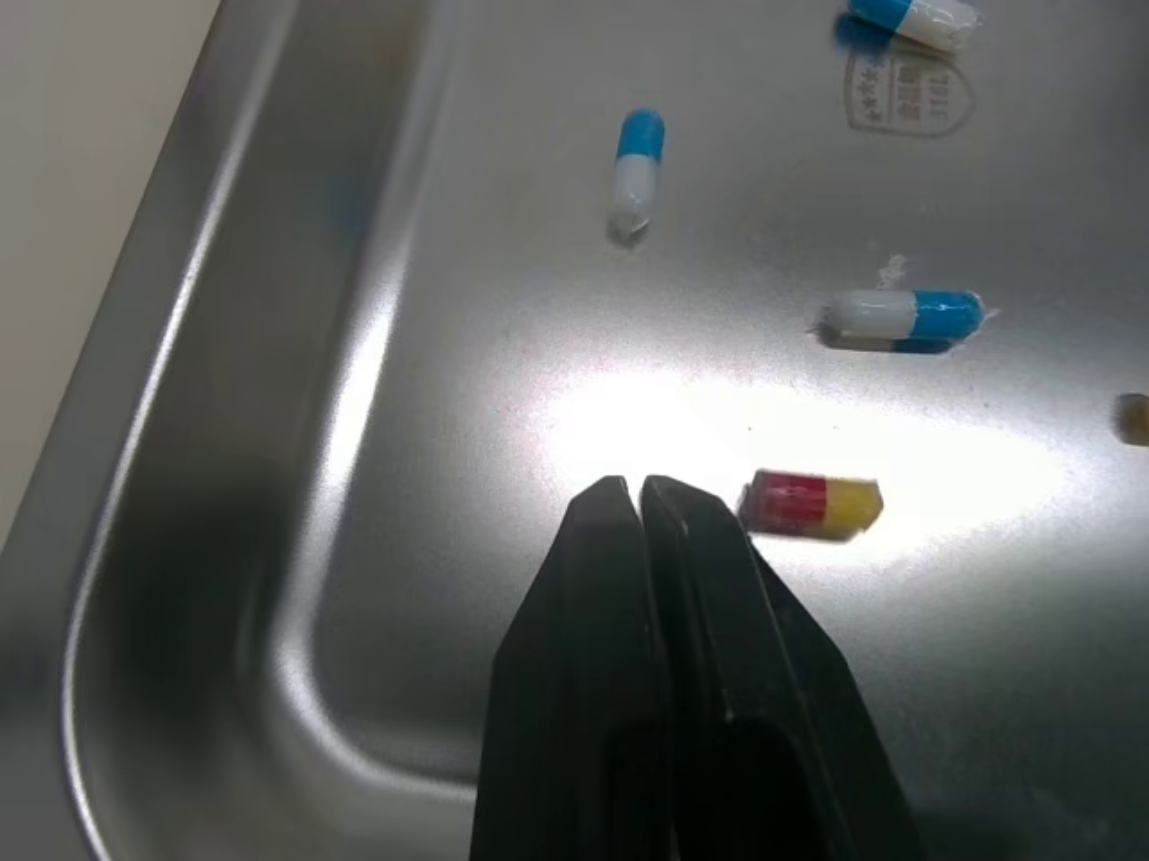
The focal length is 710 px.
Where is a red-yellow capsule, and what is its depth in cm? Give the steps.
Position in the image: (812, 503)
Endpoints: (743, 500), (880, 513)
Size in pixels = sqrt((880 - 743)^2 + (513 - 500)^2) = 138 px
True size ≈ 2.0 cm
Distance from the camera = focal length * true size / size in pixels = 710 * 2.0 / 138 = 10.3 cm
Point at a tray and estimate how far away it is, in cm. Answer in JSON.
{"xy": [182, 361], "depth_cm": 9.0}
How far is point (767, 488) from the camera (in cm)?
10.5
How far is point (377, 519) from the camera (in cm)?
10.5
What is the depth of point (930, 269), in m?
0.122
